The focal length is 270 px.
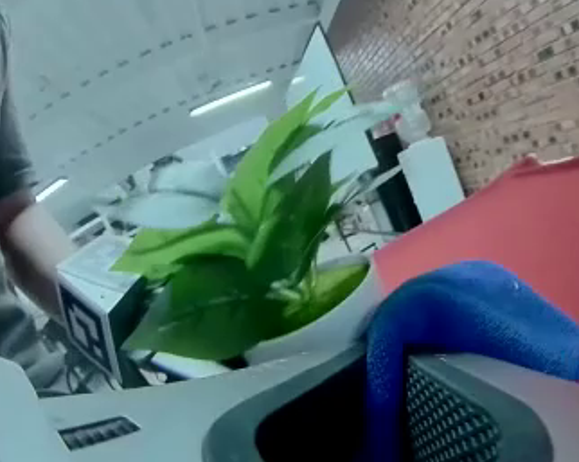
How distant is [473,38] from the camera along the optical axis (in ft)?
3.883

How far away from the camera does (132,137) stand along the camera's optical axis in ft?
17.320

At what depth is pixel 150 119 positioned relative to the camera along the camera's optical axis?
5.167 m

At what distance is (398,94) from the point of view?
72.88 inches

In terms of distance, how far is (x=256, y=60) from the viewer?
4425mm

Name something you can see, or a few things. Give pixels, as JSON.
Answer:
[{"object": "soft blue cloth", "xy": [489, 311]}, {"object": "white flower pot", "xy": [313, 311]}]

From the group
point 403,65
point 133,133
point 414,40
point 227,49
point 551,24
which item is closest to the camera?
point 551,24

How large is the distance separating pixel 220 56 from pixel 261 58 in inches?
33.21

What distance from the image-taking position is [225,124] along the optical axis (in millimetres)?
5589

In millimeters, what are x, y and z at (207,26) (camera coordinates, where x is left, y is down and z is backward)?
(1187, -2494, -3051)

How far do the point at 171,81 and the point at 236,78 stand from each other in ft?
4.147

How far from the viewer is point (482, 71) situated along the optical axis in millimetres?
1244

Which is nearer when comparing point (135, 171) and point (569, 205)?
point (569, 205)

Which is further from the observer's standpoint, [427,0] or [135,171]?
[135,171]

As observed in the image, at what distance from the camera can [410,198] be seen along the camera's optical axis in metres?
2.484

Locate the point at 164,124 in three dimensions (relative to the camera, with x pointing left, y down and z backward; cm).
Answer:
(252.7, -199.4, -528.2)

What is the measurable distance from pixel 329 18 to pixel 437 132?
2.161m

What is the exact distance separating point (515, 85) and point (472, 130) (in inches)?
20.43
